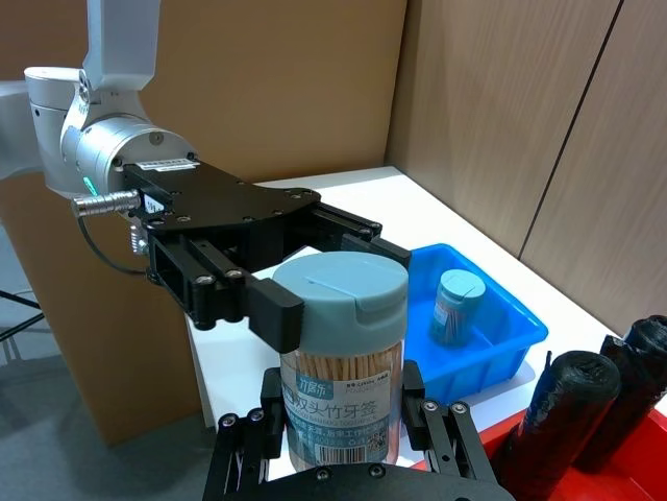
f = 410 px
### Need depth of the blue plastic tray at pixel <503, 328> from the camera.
Roughly 46.2 centimetres

